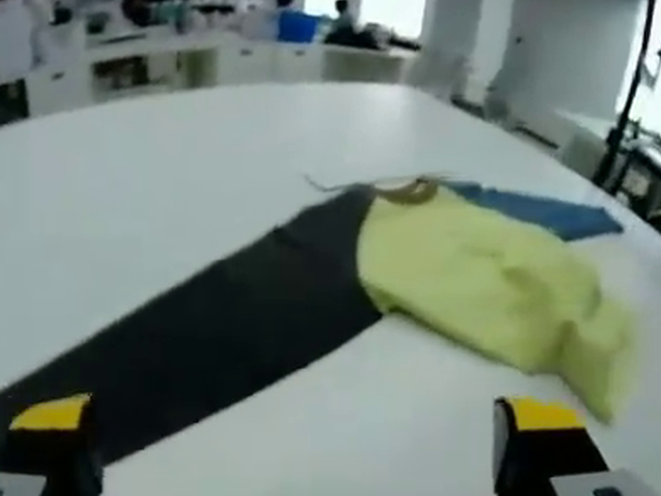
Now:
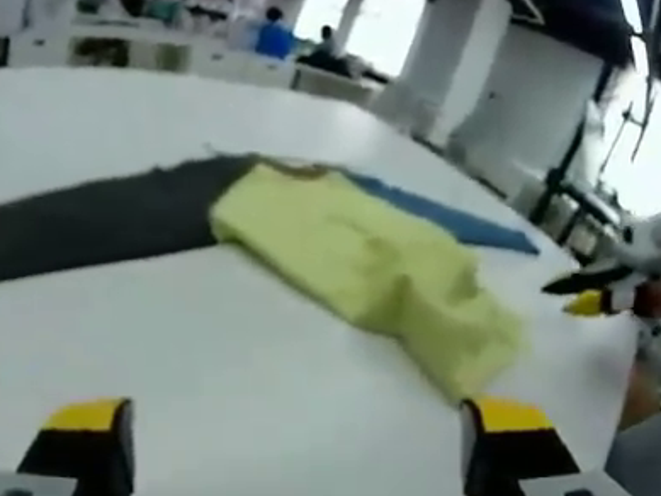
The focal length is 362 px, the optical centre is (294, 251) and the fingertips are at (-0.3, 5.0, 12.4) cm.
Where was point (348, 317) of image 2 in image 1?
[521, 369]
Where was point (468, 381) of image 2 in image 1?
[612, 400]
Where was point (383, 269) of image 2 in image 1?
[538, 308]
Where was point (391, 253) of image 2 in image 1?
[540, 288]
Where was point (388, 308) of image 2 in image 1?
[553, 351]
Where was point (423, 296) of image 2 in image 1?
[580, 331]
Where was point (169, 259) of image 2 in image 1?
[342, 351]
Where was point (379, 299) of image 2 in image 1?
[547, 346]
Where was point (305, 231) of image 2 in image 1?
[447, 275]
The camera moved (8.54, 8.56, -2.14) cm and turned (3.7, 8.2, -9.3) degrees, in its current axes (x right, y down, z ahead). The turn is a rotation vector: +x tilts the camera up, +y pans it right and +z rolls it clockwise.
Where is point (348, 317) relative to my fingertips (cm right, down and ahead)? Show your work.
Match in image 1: (521, 369)
Lens distortion: too large to triangulate
Estimated depth ≈ 28.0 cm
Right of the camera = (x - centre x) · depth / focal length = (348 - 294) · 28.0 / 362 = 4.2 cm
Down from the camera = (y - centre y) · depth / focal length = (317 - 251) · 28.0 / 362 = 5.1 cm
From the fingertips = (right, down, depth) - fingertips = (4.2, 5.1, 28.0) - (-0.3, 5.0, 12.4) = (4.5, 0.1, 15.6) cm
Is that point where the fingertips would close? no
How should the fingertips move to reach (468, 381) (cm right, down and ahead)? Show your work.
Match in image 1: (612, 400)
Lens distortion: too large to triangulate
Estimated depth ≈ 24.5 cm
Right of the camera ≈ 13.5 cm
Down from the camera ≈ 10.1 cm
From the fingertips = (right, down, depth) - fingertips = (13.5, 10.1, 24.5) - (-0.3, 5.0, 12.4) = (13.8, 5.1, 12.1) cm
Is that point where the fingertips would close? no
